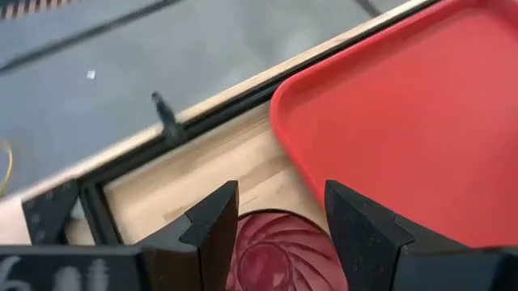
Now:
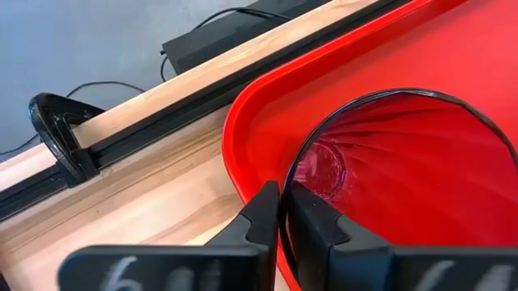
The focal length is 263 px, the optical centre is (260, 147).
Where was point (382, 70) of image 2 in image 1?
[375, 76]
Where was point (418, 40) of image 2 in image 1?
[397, 58]
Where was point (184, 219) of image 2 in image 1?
[242, 175]
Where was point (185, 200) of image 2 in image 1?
[244, 162]
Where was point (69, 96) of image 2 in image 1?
hidden
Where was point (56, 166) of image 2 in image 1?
[161, 134]
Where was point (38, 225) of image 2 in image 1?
[141, 180]
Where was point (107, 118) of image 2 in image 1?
[193, 109]
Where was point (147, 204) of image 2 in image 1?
[216, 165]
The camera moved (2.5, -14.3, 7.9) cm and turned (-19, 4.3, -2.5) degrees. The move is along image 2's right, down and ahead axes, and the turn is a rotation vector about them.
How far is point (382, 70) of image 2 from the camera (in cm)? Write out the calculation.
Match in image 1: (375, 76)
Lens distortion: small
Corrected for the turn = (375, 76) rotated by (19, -4.3, 2.5) degrees = (373, -21)
Disparity in y = -21 - 70 = -91 px
Pixels from centre = -21 - 147 = -168 px
Depth = (focal length · move down - pixels from centre · move ahead) / disparity = (263 · (-14.3) - (-168) · 7.9) / (-91) = (-3760.9 - (-1327.2)) / (-91) = -2433.7 / (-91) = 26.7 cm
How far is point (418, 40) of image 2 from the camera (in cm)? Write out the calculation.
Match in image 1: (397, 58)
Lens distortion: small
Corrected for the turn = (397, 58) rotated by (19, -4.3, 2.5) degrees = (402, -42)
Disparity in y = -42 - 40 = -82 px
Pixels from centre = -42 - 147 = -189 px
Depth = (focal length · move down - pixels from centre · move ahead) / disparity = (263 · (-14.3) - (-189) · 7.9) / (-82) = (-3760.9 - (-1493.1)) / (-82) = -2267.8 / (-82) = 27.7 cm
